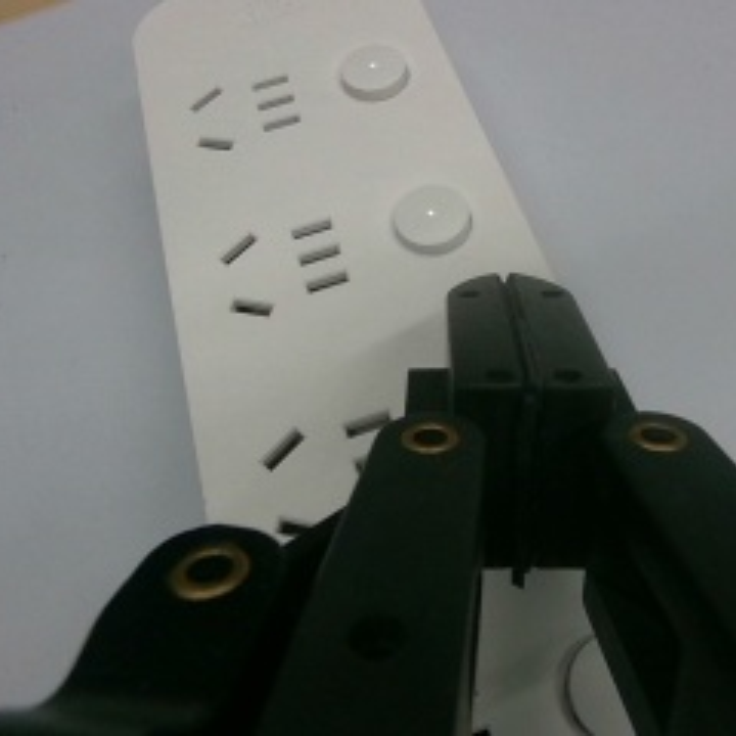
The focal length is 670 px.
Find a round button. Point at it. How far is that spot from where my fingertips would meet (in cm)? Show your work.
Where the fingertips would meet: at (519, 380), depth ~ 11.2 cm
Round button: at (430, 219), depth ~ 12.4 cm
Ahead = object depth - fingertip depth = 12.4 - 11.2 = 1.2 cm
Right of the fingertips ~ -1.5 cm
Down from the fingertips ~ -3.0 cm
Total distance = sqrt(ahead**2 + right**2 + down**2) = sqrt(1.2**2 + (-1.5)**2 + (-3.0)**2) = 3.6 cm
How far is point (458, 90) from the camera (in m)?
0.141
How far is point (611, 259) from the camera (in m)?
0.158
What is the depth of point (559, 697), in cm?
8.0
